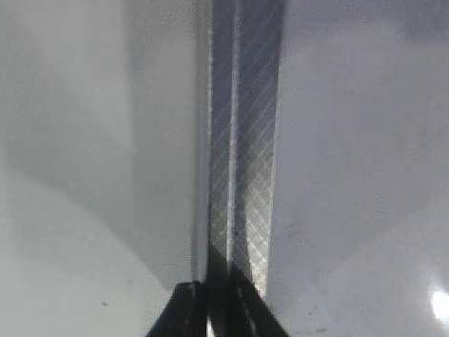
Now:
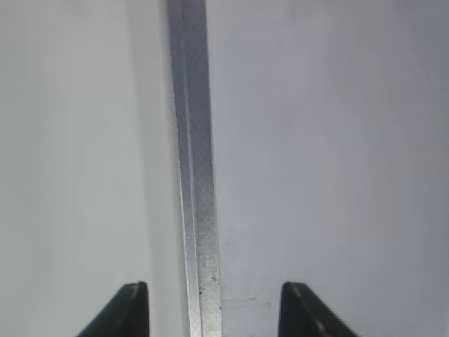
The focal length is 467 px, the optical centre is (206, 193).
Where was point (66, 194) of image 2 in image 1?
out of view
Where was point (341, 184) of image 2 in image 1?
out of view
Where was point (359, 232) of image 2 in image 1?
out of view
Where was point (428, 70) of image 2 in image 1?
out of view
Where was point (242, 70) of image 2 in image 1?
out of view
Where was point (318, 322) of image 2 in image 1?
on the gripper
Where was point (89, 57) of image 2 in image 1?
out of view
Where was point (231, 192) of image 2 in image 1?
[310, 123]
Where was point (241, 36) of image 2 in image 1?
out of view
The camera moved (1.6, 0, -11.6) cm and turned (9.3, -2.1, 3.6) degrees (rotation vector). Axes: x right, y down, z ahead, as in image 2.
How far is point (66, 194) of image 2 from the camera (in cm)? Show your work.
In image 1: out of view, so can't triangulate
Depth by eye ≈ 21.9 cm
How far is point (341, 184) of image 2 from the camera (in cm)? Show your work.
In image 1: out of view, so can't triangulate
Depth by eye ≈ 23.5 cm
